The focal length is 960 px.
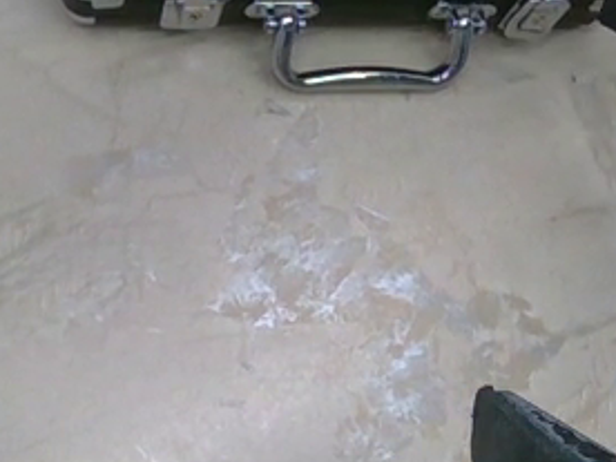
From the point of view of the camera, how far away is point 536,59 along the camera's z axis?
0.54 m

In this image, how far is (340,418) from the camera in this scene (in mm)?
431

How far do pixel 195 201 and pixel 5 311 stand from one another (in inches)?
3.95

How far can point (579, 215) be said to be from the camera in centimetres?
50.6

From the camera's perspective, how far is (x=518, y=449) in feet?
0.41

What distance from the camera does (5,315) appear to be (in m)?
0.40

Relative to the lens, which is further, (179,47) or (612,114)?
(612,114)

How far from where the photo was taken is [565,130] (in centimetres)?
52.3

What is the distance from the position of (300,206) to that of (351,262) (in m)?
0.04

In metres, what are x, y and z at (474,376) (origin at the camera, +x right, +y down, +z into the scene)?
(0.078, 0.069, 0.458)

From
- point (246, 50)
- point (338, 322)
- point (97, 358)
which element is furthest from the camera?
point (246, 50)

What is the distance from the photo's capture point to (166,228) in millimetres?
438

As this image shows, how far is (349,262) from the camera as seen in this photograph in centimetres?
45.9

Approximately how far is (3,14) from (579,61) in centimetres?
30.9

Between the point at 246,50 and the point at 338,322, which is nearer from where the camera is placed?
the point at 338,322

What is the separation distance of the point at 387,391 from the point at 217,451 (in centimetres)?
8.5

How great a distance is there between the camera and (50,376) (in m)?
0.40

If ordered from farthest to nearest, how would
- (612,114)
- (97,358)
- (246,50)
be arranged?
1. (612,114)
2. (246,50)
3. (97,358)

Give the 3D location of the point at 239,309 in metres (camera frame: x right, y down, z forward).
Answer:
(-0.032, 0.036, 0.435)

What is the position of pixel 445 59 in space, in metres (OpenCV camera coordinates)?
(0.071, -0.090, 0.511)

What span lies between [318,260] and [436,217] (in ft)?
0.22

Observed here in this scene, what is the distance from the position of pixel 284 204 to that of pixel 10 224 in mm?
128
